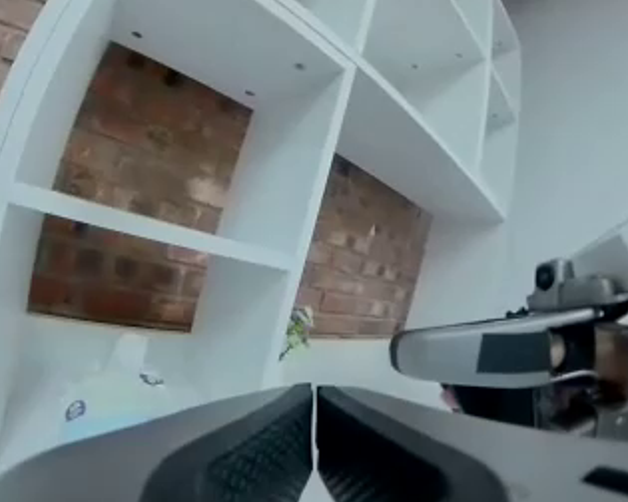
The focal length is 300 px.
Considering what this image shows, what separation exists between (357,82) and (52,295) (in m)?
0.577

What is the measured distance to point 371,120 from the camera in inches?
18.47

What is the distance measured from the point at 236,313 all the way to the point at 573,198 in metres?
1.218

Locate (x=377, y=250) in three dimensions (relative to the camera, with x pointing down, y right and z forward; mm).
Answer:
(-3, 198, 922)

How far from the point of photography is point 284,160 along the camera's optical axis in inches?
14.99

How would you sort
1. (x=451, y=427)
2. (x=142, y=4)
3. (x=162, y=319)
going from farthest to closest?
(x=162, y=319), (x=142, y=4), (x=451, y=427)

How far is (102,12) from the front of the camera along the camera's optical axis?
0.211 metres

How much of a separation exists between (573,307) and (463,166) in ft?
1.604

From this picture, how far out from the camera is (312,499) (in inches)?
11.89

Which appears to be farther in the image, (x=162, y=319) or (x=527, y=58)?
(x=527, y=58)

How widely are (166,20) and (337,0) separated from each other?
26.0 cm

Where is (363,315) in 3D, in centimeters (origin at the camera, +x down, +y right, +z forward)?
(20.4, 15.6, 93.2)

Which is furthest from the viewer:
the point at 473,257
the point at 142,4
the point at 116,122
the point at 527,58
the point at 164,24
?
the point at 527,58

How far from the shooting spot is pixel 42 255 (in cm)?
38.7

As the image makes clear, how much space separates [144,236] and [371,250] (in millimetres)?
748

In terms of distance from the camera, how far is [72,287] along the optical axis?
423mm

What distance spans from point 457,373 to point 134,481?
14.3cm

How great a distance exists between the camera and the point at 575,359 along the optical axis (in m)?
0.125

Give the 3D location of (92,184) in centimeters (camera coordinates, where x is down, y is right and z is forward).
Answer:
(-10.7, -36.2, 42.1)

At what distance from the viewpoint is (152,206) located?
491 mm

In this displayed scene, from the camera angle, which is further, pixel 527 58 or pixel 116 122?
pixel 527 58

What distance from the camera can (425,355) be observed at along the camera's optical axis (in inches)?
5.83

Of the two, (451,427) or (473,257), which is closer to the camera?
(451,427)
